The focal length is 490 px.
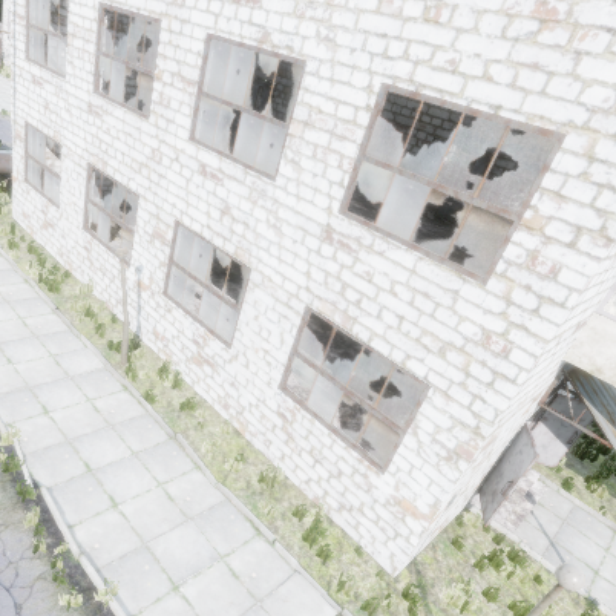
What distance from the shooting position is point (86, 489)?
878cm

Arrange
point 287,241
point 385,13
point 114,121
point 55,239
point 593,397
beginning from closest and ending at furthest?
1. point 385,13
2. point 287,241
3. point 593,397
4. point 114,121
5. point 55,239

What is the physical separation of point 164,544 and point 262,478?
105 inches

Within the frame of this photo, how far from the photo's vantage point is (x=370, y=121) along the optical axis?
333 inches

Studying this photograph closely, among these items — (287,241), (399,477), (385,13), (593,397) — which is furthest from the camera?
(593,397)

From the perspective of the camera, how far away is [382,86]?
8256mm

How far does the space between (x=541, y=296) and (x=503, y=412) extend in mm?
1881

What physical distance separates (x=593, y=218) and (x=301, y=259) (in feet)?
15.7

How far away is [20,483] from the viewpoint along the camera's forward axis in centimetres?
804

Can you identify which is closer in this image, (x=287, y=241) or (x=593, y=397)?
(x=287, y=241)

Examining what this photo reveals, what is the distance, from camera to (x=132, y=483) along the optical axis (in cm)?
927

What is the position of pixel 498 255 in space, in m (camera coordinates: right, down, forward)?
(2.68, -0.71, 7.48)

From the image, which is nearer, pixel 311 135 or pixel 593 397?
pixel 311 135

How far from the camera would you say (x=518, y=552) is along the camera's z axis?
418 inches

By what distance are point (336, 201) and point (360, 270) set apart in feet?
4.29

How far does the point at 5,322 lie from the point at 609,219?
1343cm

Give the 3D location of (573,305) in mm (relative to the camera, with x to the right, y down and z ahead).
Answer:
(3513, 13, 7069)

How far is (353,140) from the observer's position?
28.4ft

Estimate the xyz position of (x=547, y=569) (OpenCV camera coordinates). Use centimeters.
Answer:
(517, 574, 1090)

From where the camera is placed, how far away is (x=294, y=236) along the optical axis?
31.9 feet

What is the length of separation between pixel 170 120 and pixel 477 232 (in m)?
10.4

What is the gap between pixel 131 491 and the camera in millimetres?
9089

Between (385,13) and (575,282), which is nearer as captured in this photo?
(575,282)
